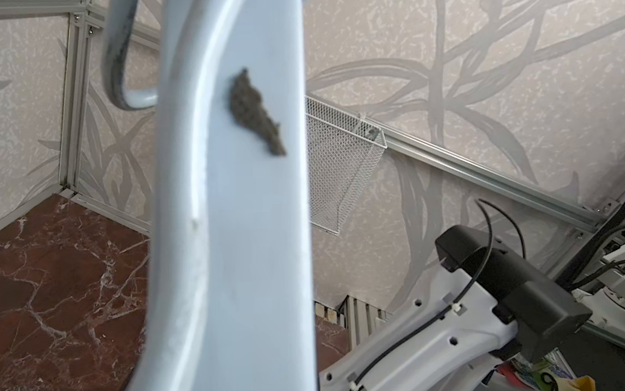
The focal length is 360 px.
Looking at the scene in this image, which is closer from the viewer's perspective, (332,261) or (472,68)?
(472,68)

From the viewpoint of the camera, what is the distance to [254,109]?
6.4cm

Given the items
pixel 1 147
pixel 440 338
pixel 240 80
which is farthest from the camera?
pixel 1 147

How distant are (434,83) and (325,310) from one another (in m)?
0.495

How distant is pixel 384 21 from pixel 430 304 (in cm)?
48.7

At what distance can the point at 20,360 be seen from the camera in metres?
0.430

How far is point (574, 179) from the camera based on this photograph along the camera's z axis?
2.460 feet

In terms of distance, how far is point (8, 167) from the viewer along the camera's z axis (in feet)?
1.913

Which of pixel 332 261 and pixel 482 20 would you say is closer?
pixel 482 20

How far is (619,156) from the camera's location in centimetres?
73.1

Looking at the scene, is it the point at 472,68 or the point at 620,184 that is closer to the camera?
the point at 472,68

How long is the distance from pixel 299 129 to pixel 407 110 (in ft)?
2.214

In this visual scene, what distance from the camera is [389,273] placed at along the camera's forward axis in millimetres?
857

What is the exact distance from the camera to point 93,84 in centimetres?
69.0

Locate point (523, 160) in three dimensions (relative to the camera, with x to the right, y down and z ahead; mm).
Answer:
(365, -60, 739)

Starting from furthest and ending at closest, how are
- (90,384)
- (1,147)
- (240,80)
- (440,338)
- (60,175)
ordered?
(60,175) → (1,147) → (90,384) → (440,338) → (240,80)

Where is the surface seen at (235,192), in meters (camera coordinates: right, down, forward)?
(-0.014, 0.000, 0.062)

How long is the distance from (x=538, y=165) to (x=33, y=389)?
2.895ft

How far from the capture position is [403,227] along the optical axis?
80.7 centimetres

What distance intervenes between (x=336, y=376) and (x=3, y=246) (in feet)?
2.022

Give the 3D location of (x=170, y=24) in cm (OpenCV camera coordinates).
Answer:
(-2.7, -3.1, 6.4)

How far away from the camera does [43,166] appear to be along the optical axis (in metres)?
0.686

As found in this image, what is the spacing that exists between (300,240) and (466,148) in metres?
0.727
